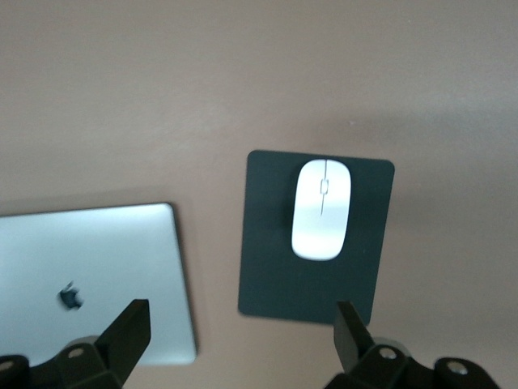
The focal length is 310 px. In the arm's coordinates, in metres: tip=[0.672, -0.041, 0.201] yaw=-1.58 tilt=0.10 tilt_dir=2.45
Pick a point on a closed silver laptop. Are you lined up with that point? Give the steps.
Closed silver laptop: pixel (90, 267)
Going straight down, the gripper lands at: (264, 221)
Error right in the picture ≈ -0.217 m
Error up in the picture ≈ -0.057 m
Picture right, in the arm's axes = (cos(yaw), sin(yaw)) = (cos(-1.58), sin(-1.58)) = (-0.009, -1.000)
Picture up, in the arm's axes = (-sin(yaw), cos(yaw)) = (1.000, -0.009)
Move = error right × picture right + error up × picture up = -0.217 × (-0.009, -1.000) + (-0.057) × (1.000, -0.009) = (-0.055, 0.218) m
New position = tip + move = (0.672, -0.041) + (-0.055, 0.218) = (0.617, 0.177) m
Length of the move = √((-0.055)² + 0.218²) = 0.225 m
Lined up (within 0.02 m)? 0.225 ≥ 0.02, so no
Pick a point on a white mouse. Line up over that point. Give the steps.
White mouse: pixel (321, 209)
Going straight down, the gripper lands at: (264, 221)
Error right in the picture ≈ 0.064 m
Error up in the picture ≈ 0.018 m
Picture right, in the arm's axes = (cos(yaw), sin(yaw)) = (cos(-1.58), sin(-1.58)) = (-0.009, -1.000)
Picture up, in the arm's axes = (-sin(yaw), cos(yaw)) = (1.000, -0.009)
Move = error right × picture right + error up × picture up = 0.064 × (-0.009, -1.000) + 0.018 × (1.000, -0.009) = (0.017, -0.064) m
New position = tip + move = (0.672, -0.041) + (0.017, -0.064) = (0.689, -0.105) m
Length of the move = √(0.017² + (-0.064)²) = 0.066 m
Already lined up (within 0.02 m)? 0.066 ≥ 0.02, so no
